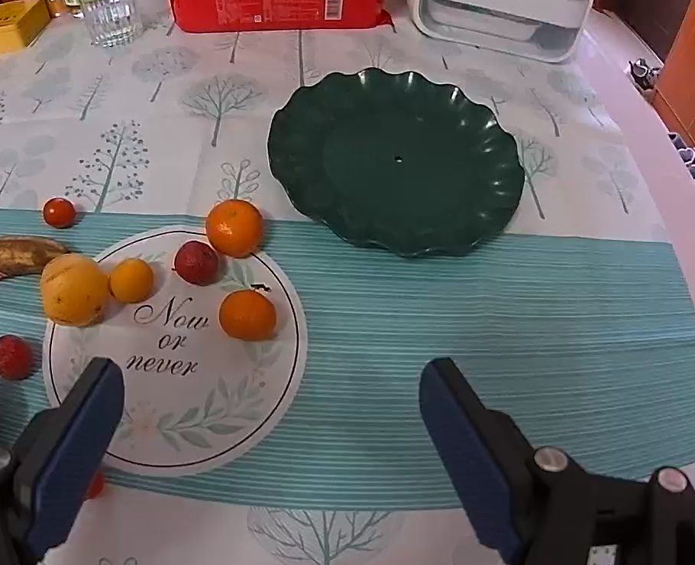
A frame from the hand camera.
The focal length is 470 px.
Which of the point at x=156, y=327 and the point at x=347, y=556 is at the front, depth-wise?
The point at x=347, y=556.
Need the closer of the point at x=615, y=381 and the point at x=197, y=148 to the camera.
The point at x=615, y=381.
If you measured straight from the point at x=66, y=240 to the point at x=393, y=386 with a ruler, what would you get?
0.303 m.
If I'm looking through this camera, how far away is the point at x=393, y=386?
0.328 m.
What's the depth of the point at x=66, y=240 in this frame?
0.358 m.
